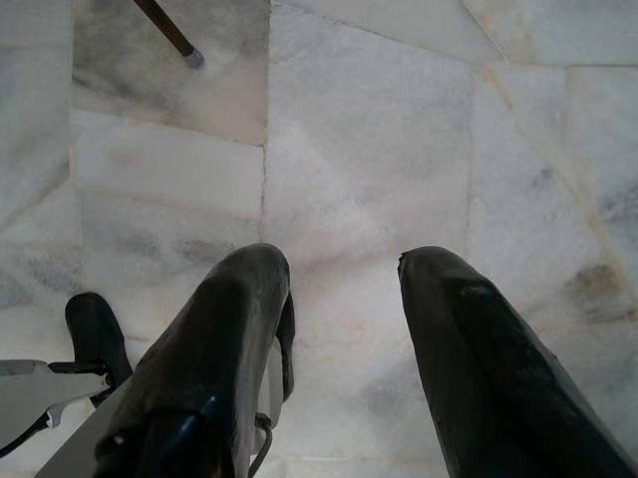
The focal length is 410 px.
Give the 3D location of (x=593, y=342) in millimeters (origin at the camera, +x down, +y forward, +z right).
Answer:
(166, 629, 435)

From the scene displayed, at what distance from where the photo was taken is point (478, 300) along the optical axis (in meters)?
0.066

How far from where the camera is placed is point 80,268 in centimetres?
63.7

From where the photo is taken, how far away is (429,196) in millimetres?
628

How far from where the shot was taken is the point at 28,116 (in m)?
0.632

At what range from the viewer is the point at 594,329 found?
0.628 meters

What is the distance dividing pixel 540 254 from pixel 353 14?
0.477m

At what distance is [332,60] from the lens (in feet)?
2.051

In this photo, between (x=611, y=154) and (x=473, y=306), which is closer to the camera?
(x=473, y=306)

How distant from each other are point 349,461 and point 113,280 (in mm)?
472

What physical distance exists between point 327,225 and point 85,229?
0.383 m

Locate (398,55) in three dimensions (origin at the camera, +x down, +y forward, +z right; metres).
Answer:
(-0.283, 0.625, 0.126)

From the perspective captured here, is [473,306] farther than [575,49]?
No

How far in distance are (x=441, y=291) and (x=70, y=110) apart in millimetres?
724

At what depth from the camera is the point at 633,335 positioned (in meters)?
0.626

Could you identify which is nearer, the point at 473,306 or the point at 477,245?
the point at 473,306

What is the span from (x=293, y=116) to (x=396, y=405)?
48.2 cm

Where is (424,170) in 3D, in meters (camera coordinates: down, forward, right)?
(-0.103, 0.628, 0.167)

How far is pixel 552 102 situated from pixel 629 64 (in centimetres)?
12.9

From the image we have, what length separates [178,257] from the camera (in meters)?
0.633

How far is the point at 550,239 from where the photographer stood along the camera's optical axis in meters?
0.628
